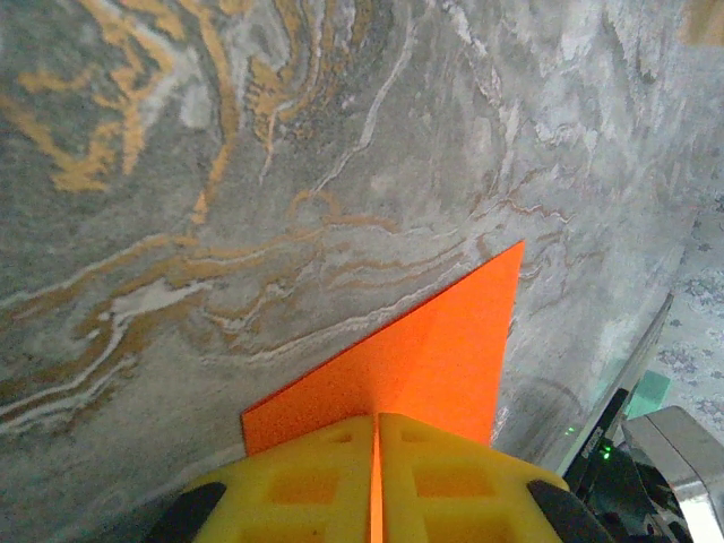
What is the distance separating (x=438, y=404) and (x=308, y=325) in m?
0.06

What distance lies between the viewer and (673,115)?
22.9 cm

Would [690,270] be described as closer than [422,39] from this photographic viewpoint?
No

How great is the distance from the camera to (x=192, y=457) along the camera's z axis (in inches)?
2.48

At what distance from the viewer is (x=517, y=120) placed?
10.3 cm

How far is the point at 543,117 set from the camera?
0.11 metres

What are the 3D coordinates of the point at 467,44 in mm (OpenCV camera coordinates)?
(18, -41, 79)

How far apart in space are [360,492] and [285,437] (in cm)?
2.0

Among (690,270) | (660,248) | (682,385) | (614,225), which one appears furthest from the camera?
(682,385)

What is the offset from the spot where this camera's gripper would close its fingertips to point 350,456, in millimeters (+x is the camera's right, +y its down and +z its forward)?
(-4, -5, -21)

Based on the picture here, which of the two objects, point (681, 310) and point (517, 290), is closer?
point (517, 290)

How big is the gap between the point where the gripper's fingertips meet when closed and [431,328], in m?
0.03

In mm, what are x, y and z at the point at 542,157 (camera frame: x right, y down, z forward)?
(48, -31, 120)

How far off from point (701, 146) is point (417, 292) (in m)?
0.37

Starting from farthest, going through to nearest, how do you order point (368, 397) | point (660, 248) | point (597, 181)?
point (660, 248) → point (597, 181) → point (368, 397)

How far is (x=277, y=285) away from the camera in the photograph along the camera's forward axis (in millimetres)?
64

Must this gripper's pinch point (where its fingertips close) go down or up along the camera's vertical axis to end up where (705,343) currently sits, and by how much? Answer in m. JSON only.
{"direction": "down", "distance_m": 0.062}

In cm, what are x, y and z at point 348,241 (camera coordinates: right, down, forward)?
(-0.3, -0.5, 7.3)

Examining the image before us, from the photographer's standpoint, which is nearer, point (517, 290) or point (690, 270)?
point (517, 290)

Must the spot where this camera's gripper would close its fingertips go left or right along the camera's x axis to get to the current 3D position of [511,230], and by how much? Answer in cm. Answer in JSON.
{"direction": "right", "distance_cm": 3.8}

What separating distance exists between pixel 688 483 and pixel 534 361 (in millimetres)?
62

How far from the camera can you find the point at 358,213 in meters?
0.07

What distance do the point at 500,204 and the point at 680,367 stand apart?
26.81 inches

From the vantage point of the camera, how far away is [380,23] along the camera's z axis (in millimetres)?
63

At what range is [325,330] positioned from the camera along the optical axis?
76 millimetres

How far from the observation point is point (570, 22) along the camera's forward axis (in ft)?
0.35

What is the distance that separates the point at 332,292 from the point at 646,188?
0.762ft
